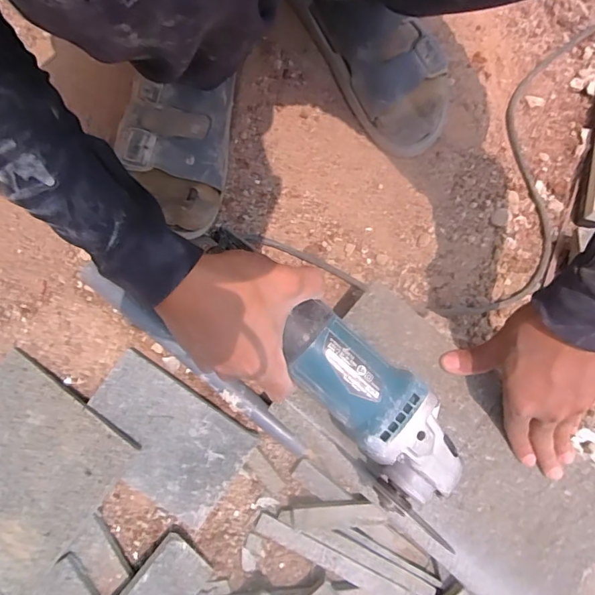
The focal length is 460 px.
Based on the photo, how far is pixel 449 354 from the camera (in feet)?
1.331

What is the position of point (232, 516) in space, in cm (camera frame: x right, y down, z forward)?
(-6.2, 21.2, 44.6)

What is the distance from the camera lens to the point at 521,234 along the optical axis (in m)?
0.506

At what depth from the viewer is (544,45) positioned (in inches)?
21.94

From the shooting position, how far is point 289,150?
19.61 inches

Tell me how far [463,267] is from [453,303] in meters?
0.044

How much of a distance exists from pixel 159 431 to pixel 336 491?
0.583 feet

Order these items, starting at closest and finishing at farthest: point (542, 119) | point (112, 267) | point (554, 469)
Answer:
point (112, 267) < point (554, 469) < point (542, 119)

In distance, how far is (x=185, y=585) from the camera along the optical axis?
41.3 cm

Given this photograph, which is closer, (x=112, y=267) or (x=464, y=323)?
(x=112, y=267)

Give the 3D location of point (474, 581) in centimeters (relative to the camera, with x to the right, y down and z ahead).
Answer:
(14.8, 23.8, 38.8)

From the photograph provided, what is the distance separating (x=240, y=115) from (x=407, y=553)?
1.536ft

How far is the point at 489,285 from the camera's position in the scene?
1.633 ft

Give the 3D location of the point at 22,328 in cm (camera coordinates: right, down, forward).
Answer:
(-26.7, 3.0, 44.9)

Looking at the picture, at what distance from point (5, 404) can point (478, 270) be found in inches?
19.26

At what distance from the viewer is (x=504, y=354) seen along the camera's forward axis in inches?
13.86

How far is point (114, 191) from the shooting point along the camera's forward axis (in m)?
0.254

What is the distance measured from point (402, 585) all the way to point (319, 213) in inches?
14.30

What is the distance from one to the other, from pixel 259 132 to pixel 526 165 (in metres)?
0.303

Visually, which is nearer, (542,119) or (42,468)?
(42,468)

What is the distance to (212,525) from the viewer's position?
0.443 metres

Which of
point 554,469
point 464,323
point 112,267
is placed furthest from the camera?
point 464,323

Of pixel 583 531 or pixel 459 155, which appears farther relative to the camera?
pixel 459 155
